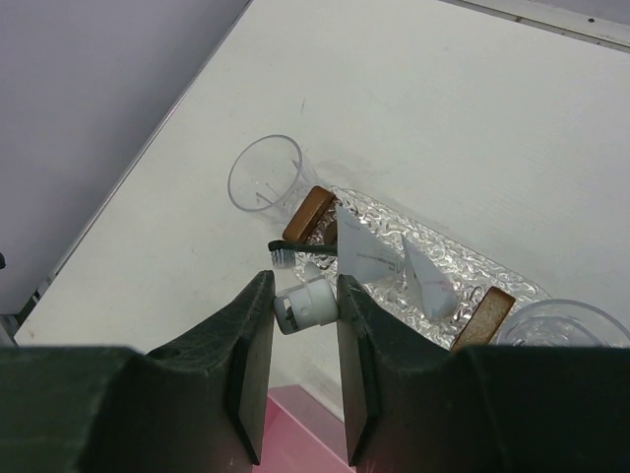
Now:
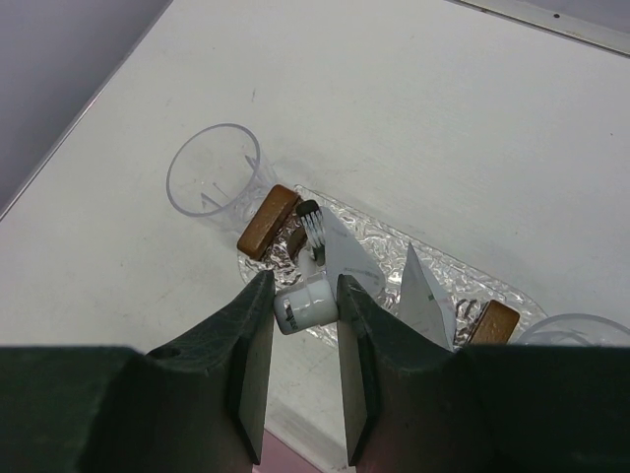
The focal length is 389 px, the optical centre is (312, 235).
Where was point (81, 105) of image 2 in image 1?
[161, 116]
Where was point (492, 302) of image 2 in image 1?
[492, 288]
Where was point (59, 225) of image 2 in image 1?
[144, 217]
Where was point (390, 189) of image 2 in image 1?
[419, 189]
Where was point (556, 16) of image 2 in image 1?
[591, 20]
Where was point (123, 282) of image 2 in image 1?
[193, 265]
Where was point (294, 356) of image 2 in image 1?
[330, 331]
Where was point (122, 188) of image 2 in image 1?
[193, 187]
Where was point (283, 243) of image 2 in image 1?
[320, 235]
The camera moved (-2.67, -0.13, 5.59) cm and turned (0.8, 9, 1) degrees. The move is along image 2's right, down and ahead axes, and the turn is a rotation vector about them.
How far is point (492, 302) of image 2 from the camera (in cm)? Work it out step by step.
Match in image 1: (492, 288)
Lens distortion: small
Without the rotation = (492, 288) rotated by (-0.8, -9, -1) degrees = (423, 288)
Parallax in x = 423 - 492 = -69 px
Pixels from centre = 423 - 312 = 111 px
Depth = (focal length * move right - pixels from centre * move ahead) / parallax = (389 * (-2.67) - 111 * 5.59) / (-69) = (-1038.63 - 620.49) / (-69) = -1659.12 / (-69) = 24.0 cm
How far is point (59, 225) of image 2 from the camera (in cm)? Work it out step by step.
Match in image 1: (144, 217)
Lens distortion: small
Without the rotation = (144, 217) rotated by (-0.8, -9, -1) degrees = (65, 225)
Parallax in x = 65 - 59 = 6 px, too small to triangulate
Depth by eye ≈ 44.2 cm
